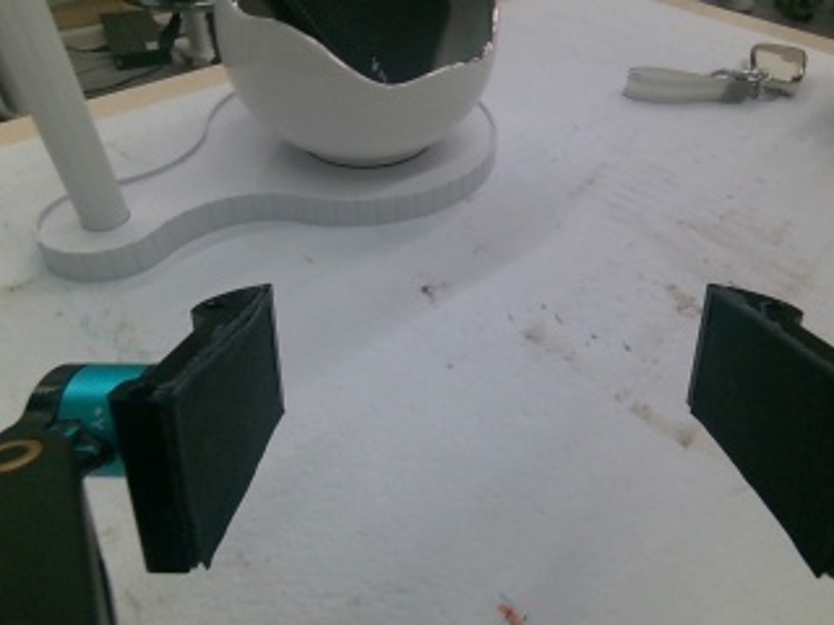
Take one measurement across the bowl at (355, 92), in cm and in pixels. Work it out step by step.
Physical size: about 11.6 cm
Edges: (233, 83), (483, 83)
Size in pixels = 483 - 233 = 250 px
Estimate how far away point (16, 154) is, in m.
0.310
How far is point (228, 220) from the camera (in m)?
0.271
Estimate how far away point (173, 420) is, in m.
0.068
